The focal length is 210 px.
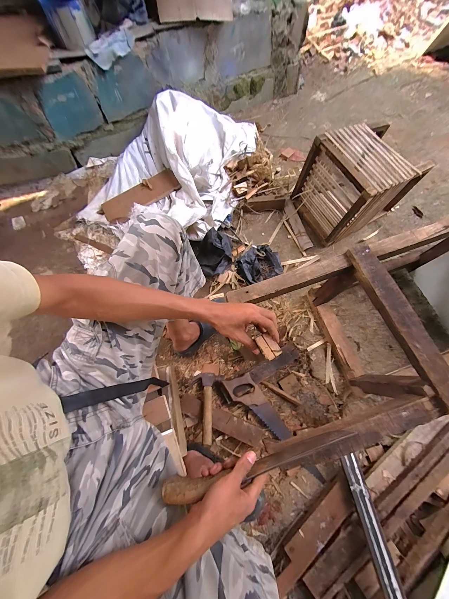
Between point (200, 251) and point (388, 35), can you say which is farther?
point (388, 35)

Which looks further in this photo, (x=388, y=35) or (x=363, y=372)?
(x=388, y=35)

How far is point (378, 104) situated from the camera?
133.8cm

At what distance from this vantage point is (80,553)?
316 millimetres

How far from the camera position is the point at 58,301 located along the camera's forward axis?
0.316 meters

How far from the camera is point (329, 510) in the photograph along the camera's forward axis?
0.611m

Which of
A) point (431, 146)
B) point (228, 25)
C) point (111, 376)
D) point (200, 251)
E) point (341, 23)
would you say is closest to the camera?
point (111, 376)

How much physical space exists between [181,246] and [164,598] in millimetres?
538

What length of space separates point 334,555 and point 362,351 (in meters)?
0.587

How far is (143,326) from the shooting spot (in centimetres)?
45.8

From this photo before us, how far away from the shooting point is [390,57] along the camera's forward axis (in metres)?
1.524

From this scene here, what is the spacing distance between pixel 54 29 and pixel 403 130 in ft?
5.905

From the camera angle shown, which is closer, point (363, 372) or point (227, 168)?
point (363, 372)

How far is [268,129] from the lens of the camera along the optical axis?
126.6 centimetres

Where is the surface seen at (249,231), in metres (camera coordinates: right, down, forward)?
(0.117, -0.318, 1.005)

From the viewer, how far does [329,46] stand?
154.6cm

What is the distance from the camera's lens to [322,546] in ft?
1.895

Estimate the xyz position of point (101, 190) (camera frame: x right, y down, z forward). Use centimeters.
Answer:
(-62.2, -55.1, 108.0)

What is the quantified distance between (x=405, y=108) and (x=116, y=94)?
65.96 inches

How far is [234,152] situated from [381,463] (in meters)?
1.385

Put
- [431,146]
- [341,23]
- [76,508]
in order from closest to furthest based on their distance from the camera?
[76,508], [431,146], [341,23]

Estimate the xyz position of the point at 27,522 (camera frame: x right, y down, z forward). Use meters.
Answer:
(-0.212, 0.240, 0.229)

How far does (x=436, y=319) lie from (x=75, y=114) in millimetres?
1778
